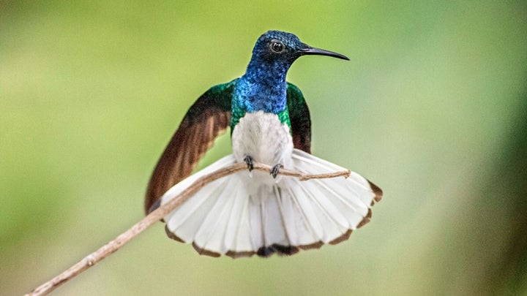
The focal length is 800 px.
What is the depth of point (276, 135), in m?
0.280
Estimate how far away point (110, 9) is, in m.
0.301
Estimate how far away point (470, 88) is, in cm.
32.1
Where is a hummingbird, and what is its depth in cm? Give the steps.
Position in the image: (268, 142)
Opposite edges: (259, 37), (263, 256)
Apparent size = sqrt((263 - 259)**2 + (256 - 37)**2) = 219 px
Physical size ~ 8.2 cm
Distance = focal length * physical size / apparent size = 800 * 8.2 / 219 = 30.0 cm
